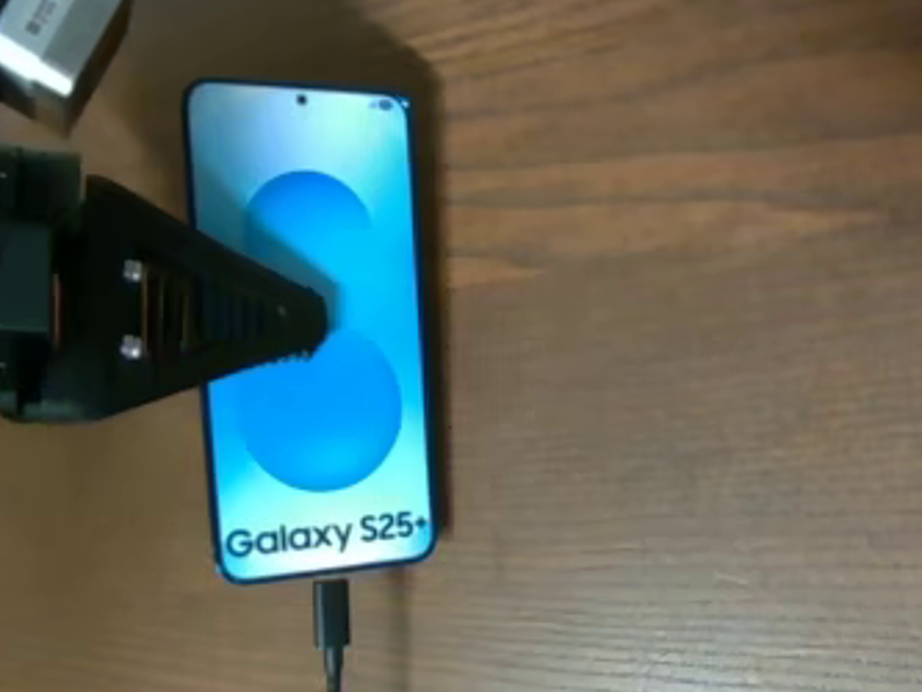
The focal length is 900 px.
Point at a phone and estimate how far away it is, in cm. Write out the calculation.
Location: (300, 150)
Edges: (295, 86), (329, 572)
Apparent span = √((329 − 295)² + (572 − 86)²) = 487 px
Physical span ≈ 15.6 cm
Depth = focal length × physical span ÷ apparent span = 900 × 15.6 ÷ 487 = 28.8 cm
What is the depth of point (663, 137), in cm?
28.1
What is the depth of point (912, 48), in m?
0.249
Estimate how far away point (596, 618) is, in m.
0.296
